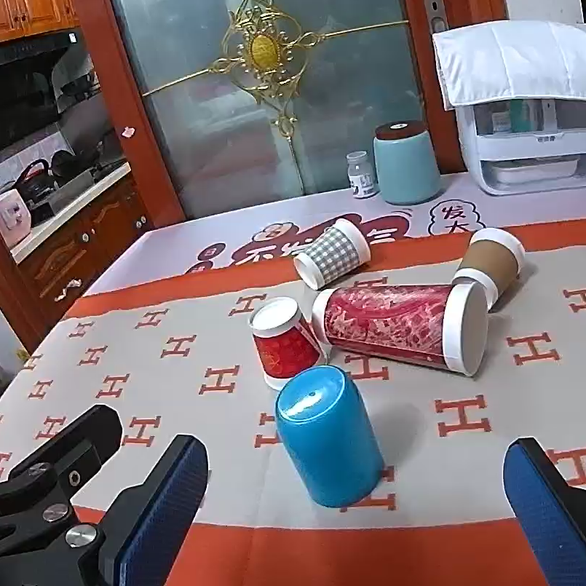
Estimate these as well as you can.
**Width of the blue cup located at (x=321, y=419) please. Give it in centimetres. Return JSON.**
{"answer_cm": 6.3}

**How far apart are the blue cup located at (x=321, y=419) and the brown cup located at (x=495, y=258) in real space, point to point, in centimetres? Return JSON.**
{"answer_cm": 29.3}

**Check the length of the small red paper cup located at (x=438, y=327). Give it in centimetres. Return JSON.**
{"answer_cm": 17.9}

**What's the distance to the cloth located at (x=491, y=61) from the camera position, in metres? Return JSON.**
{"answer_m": 0.582}

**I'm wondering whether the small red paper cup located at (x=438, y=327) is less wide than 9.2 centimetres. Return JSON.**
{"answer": true}

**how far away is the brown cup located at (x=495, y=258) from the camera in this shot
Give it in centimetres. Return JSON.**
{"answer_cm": 48.0}

